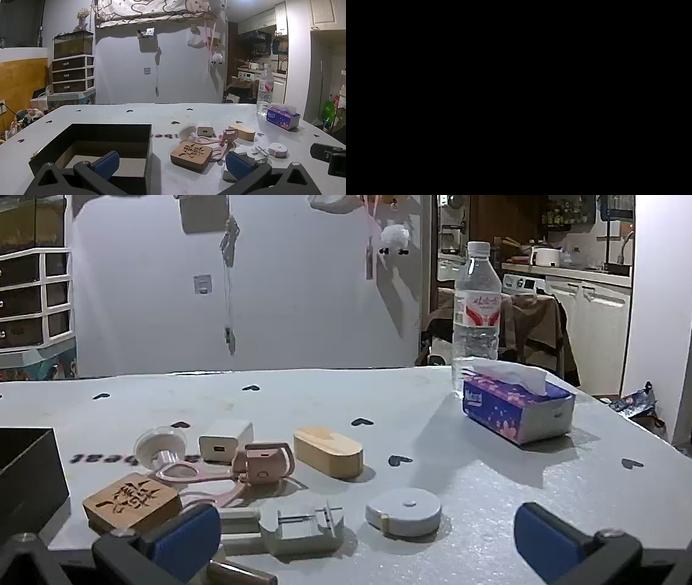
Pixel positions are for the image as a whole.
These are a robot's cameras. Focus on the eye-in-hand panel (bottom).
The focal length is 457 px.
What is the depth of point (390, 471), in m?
0.44
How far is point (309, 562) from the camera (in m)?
0.30
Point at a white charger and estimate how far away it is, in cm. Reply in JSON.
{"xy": [225, 439], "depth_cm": 44.6}
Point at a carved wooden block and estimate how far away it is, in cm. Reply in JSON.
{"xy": [132, 501], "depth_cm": 32.9}
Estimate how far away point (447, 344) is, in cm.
132.4
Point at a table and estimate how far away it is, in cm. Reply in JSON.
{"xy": [452, 582], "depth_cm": 27.9}
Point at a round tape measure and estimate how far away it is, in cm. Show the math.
Location: (402, 511)
Edges: (365, 513), (441, 513)
Apparent size = 441 - 365 = 76 px
True size ≈ 5.9 cm
Depth = focal length × true size / apparent size = 457 × 5.9 / 76 = 35.5 cm
